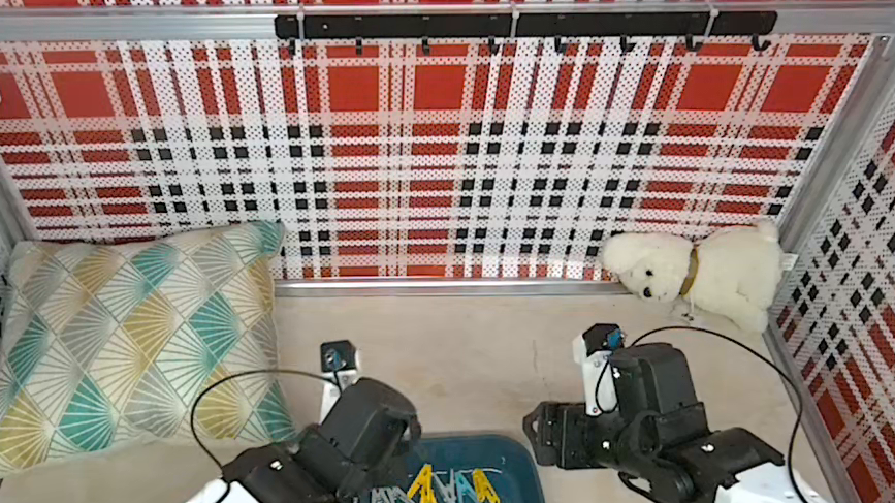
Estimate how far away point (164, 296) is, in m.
1.000
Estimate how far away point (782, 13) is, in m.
0.906
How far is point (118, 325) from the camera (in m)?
0.961
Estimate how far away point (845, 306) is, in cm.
108.1
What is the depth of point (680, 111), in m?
1.048
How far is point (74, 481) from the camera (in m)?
1.011
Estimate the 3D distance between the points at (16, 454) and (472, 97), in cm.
74.9
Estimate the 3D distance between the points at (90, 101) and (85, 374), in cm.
37.6
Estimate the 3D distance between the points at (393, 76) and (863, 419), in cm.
79.4
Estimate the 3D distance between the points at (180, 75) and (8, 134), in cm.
27.1
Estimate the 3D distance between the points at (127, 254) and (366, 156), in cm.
37.2
